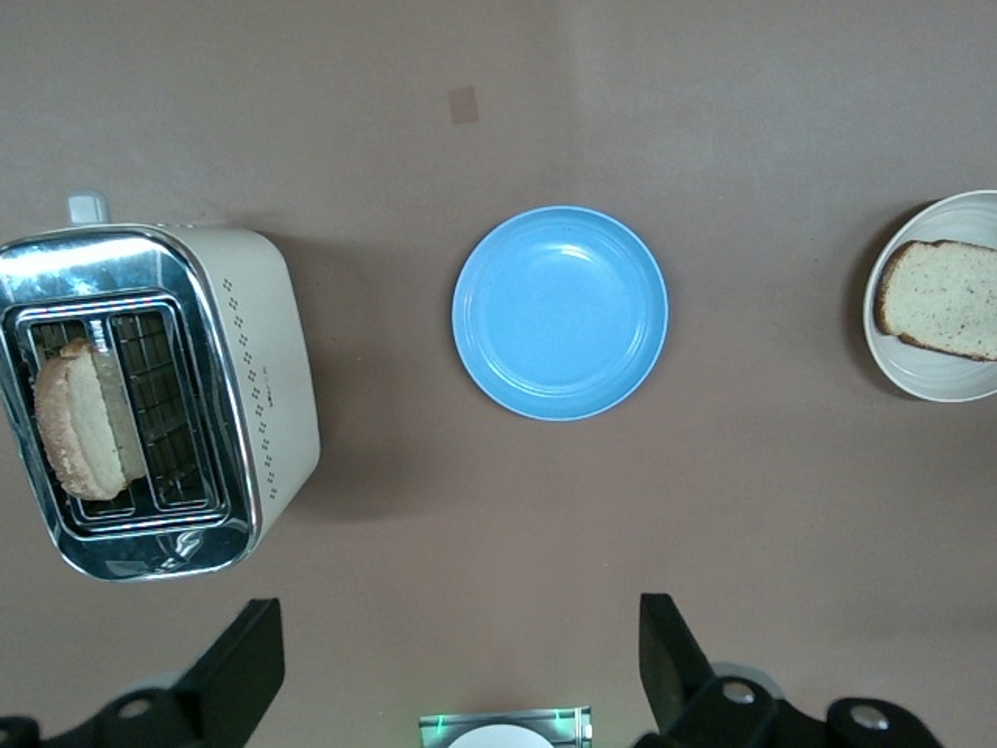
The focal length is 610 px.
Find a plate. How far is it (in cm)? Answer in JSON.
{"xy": [558, 296], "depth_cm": 56.6}
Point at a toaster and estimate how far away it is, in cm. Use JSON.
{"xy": [192, 307], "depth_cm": 38.9}
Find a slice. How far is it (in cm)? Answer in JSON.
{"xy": [937, 295], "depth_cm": 56.4}
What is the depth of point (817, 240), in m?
0.567
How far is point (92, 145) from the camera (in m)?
0.533
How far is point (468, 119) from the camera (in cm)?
53.5
